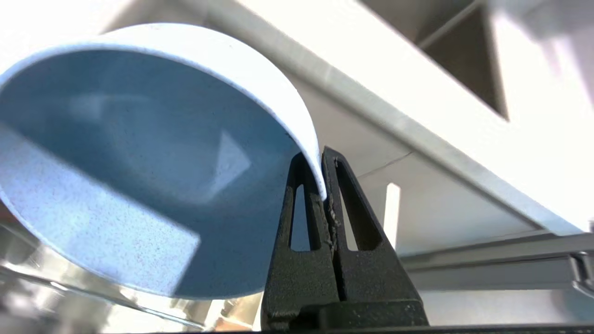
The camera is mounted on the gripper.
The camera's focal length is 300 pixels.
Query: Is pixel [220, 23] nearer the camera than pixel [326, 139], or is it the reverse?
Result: pixel [220, 23]
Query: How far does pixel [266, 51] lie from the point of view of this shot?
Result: 33.0 cm
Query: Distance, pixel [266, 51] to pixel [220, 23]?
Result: 5.4 cm
